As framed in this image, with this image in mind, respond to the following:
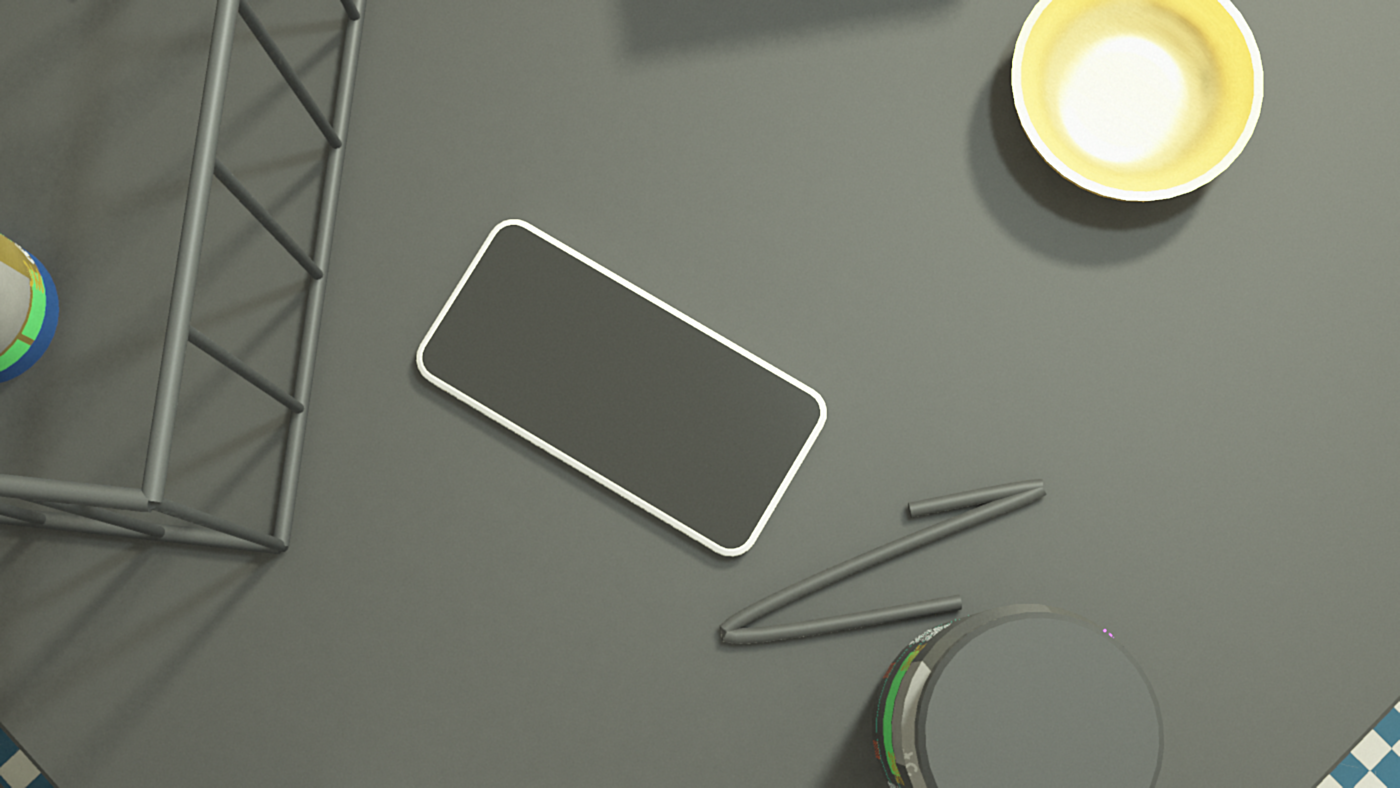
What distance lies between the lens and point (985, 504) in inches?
27.93

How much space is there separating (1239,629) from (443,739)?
30.0 centimetres

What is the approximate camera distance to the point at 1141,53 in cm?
73.6

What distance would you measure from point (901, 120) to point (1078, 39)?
0.248 feet

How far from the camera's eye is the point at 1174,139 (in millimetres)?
731

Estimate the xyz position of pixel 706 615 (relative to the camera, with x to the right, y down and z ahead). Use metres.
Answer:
(0.002, 0.083, 0.707)

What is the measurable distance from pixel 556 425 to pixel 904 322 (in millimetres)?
139

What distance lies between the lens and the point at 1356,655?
704mm

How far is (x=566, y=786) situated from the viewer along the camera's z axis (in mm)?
698

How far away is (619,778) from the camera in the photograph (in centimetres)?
69.8

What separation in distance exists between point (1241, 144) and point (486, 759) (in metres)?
0.363

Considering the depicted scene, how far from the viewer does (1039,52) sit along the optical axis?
72.7 centimetres

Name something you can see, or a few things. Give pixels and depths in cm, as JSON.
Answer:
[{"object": "phone", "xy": [622, 387], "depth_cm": 71.3}]

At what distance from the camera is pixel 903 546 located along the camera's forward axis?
705mm

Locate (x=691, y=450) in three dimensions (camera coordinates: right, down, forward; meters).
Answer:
(-0.003, 0.021, 0.709)
